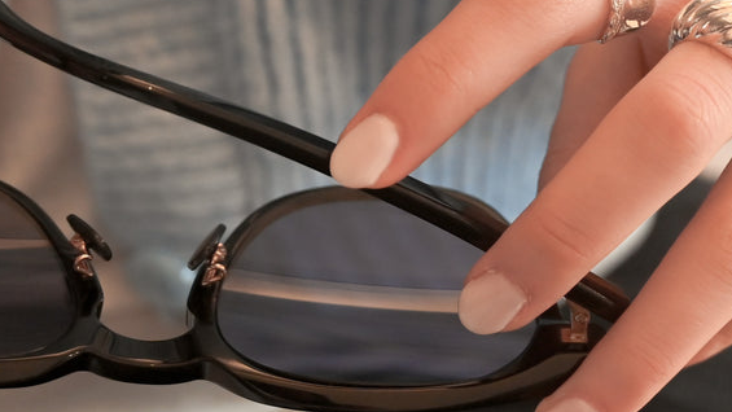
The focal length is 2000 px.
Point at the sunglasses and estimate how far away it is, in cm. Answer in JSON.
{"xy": [249, 280], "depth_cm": 31.0}
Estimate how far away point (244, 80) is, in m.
0.388
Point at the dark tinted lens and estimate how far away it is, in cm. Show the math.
Pixel: (356, 299)
Edges: (226, 276), (533, 333)
Apparent span = sqrt((533 - 226)^2 + (333 - 276)^2) = 312 px
Actual span ≈ 4.9 cm
Distance = focal length * actual span / apparent span = 2000 * 4.9 / 312 = 31.4 cm
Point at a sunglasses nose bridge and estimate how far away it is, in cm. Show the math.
Pixel: (144, 359)
Edges: (87, 351), (201, 364)
Apparent span = sqrt((201 - 87)^2 + (364 - 351)^2) = 115 px
Actual span ≈ 1.8 cm
Distance = focal length * actual span / apparent span = 2000 * 1.8 / 115 = 31.3 cm
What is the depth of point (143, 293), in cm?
39.3
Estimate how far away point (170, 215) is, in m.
0.388
